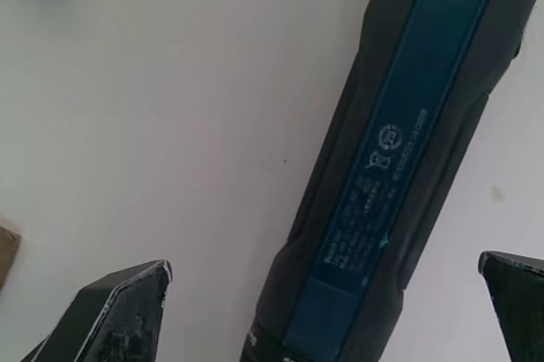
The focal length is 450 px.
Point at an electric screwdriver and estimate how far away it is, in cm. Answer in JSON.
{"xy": [442, 28], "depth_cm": 10.3}
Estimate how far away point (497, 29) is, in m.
0.104
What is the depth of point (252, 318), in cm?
14.5
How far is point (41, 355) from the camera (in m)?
0.066
